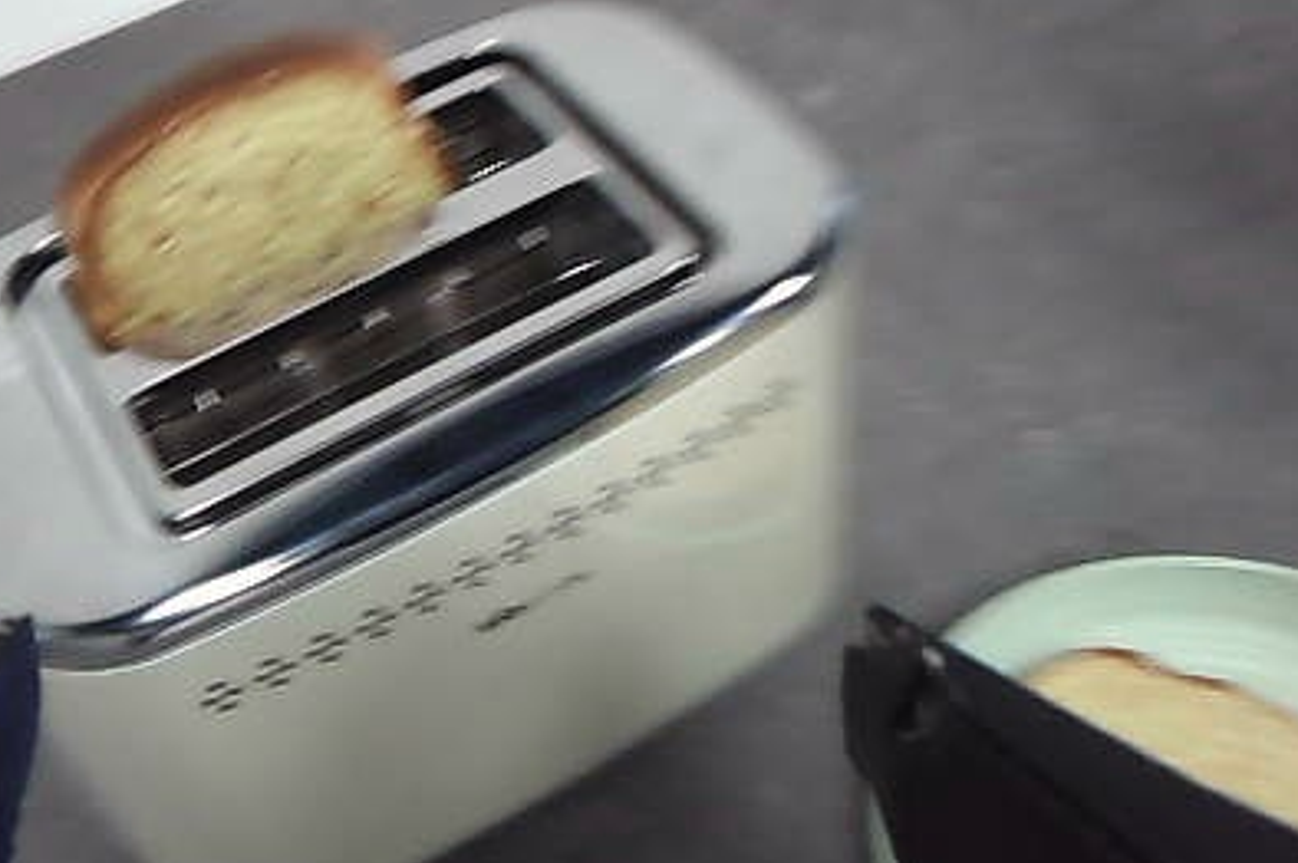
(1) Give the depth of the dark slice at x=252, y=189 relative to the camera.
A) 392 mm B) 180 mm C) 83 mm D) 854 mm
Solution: A) 392 mm
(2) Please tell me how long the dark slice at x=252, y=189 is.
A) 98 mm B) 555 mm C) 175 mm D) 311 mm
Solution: A) 98 mm
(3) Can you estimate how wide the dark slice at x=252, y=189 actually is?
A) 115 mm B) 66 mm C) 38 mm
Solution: B) 66 mm
